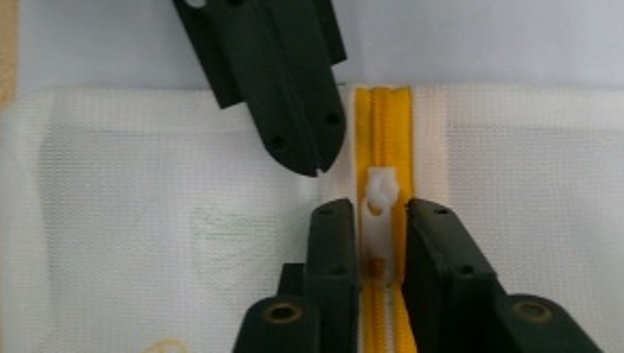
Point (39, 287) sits 10.9 centimeters from the camera.
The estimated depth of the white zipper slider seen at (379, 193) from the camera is 9.7 centimeters.
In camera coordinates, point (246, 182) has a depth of 11.4 centimeters.
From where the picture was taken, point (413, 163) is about 11.2 centimeters away.
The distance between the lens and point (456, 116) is 11.5 centimeters.
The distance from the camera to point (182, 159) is 11.4 centimeters.
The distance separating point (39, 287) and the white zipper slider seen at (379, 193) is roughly 8.1 centimeters.
